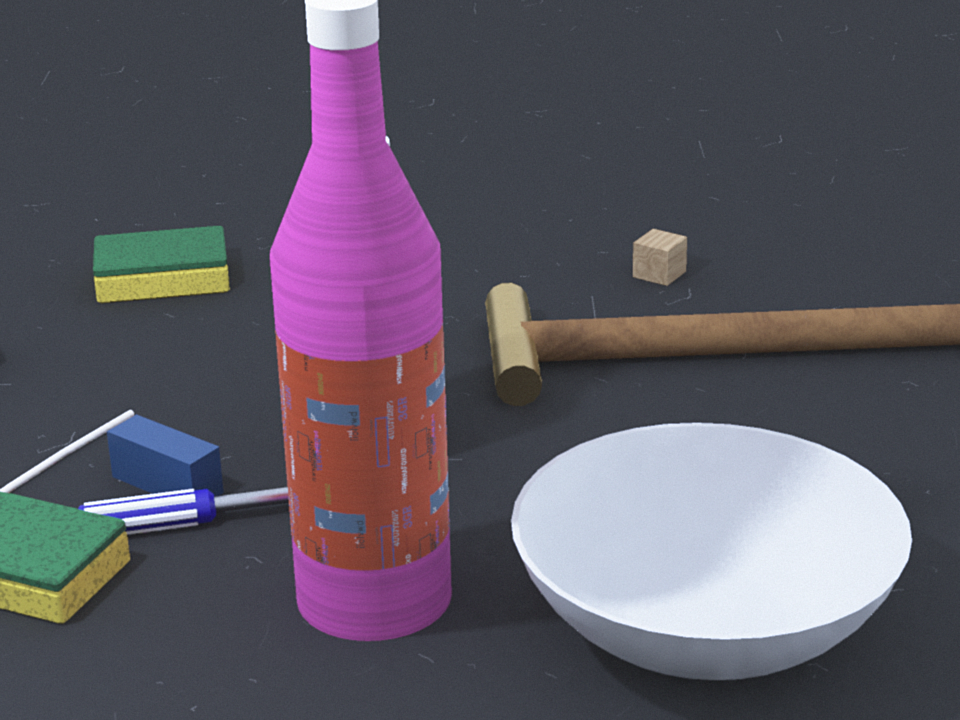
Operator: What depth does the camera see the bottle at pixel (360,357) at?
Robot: ~831 mm
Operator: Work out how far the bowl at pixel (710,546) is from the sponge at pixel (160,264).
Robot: ~449 mm
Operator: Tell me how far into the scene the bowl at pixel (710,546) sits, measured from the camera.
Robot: ~952 mm
